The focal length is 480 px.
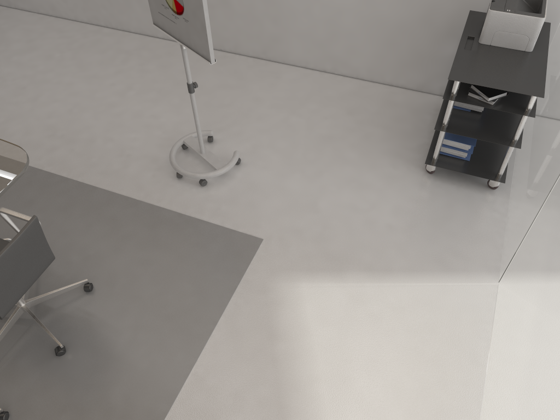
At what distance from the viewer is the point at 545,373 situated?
1.74 metres

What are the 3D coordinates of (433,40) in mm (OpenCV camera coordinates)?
(1280, -1416, 4045)

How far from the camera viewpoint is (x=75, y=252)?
129 inches

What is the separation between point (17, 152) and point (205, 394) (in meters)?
1.78

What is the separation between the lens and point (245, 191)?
11.9ft

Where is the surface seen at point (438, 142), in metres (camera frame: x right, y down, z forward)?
(1.13, -0.48, 3.46)

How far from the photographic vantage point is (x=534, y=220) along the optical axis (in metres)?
2.60

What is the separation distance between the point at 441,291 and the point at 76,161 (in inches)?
115

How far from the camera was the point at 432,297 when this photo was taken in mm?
2982

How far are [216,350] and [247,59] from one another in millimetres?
3103

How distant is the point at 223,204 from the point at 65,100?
2.05m

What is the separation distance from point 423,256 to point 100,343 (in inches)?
81.7

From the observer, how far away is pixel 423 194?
356cm

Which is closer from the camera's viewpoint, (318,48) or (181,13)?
(181,13)

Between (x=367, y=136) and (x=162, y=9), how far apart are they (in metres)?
1.88

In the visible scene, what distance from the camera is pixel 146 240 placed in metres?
3.32

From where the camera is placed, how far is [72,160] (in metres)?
3.89

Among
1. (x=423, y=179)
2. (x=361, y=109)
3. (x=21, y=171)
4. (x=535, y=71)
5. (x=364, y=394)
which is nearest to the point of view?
(x=364, y=394)

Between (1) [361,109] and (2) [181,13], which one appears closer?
(2) [181,13]

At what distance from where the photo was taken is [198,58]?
4.88m

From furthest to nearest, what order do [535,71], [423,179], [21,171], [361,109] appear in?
[361,109]
[423,179]
[535,71]
[21,171]

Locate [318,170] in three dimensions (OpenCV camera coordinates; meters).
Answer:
(0.30, -0.31, 3.76)

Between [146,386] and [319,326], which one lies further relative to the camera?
[319,326]
